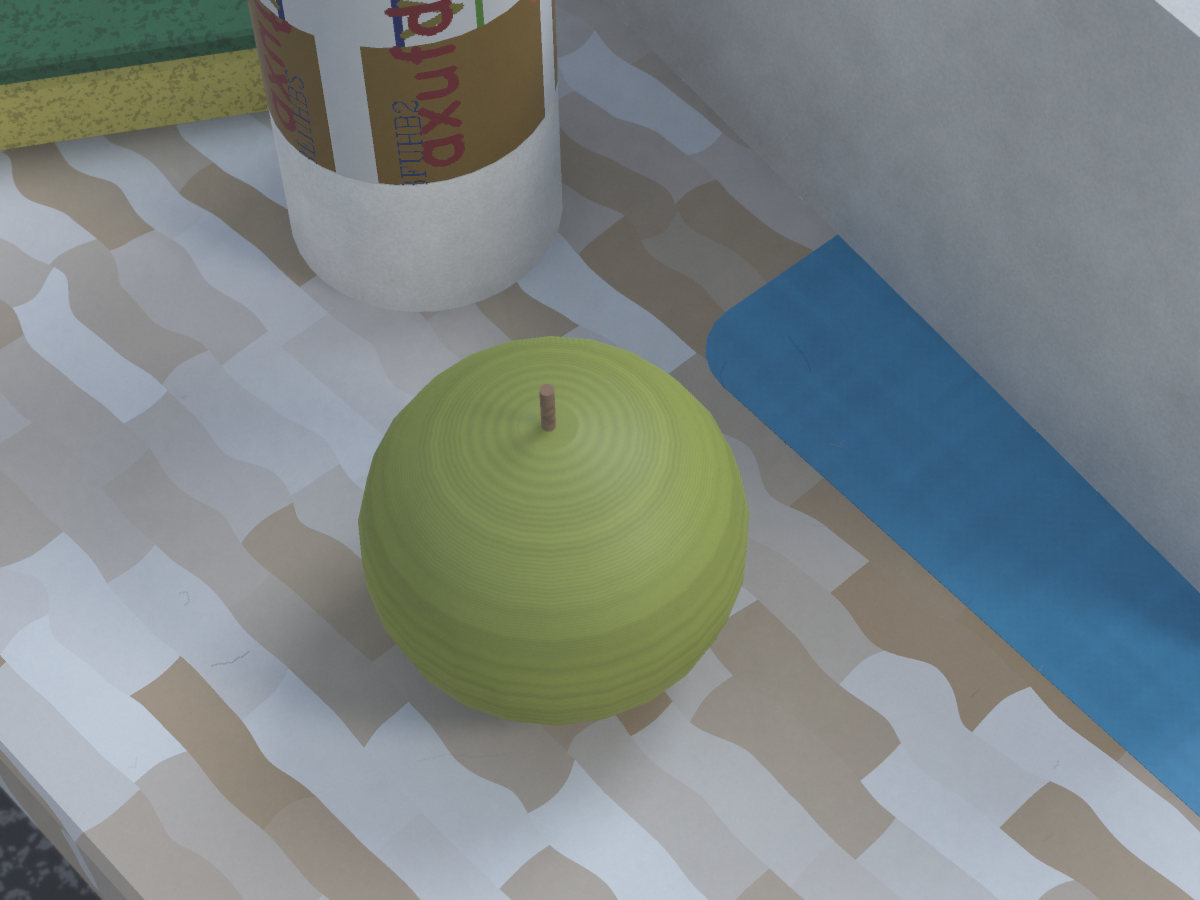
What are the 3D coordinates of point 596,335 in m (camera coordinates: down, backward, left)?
(-0.024, -0.472, 0.001)

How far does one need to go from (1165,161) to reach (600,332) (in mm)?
138

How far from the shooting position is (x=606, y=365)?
0.392m

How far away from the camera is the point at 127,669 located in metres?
0.427

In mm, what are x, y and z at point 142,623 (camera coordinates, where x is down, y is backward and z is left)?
(34, -433, 88)

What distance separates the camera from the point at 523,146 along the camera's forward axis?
45.1cm

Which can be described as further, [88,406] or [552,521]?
[88,406]

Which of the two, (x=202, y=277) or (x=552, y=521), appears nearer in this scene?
(x=552, y=521)

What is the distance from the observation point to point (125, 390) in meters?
0.466

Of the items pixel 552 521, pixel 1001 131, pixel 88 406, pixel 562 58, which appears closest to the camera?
pixel 552 521

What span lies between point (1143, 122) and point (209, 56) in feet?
0.704

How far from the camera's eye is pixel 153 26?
1.605ft

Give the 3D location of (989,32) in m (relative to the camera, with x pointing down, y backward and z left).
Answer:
(-0.075, -0.401, -0.070)

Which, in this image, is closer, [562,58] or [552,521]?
[552,521]

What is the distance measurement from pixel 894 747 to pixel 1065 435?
76 mm

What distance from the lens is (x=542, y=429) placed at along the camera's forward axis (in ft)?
1.243

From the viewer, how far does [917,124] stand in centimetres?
43.7

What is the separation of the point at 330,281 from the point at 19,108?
81mm

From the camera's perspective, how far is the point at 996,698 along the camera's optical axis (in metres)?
0.422

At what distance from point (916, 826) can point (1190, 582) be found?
77 mm

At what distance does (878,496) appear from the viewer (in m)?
0.448

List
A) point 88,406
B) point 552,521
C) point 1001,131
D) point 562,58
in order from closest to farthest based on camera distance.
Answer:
point 552,521
point 1001,131
point 88,406
point 562,58
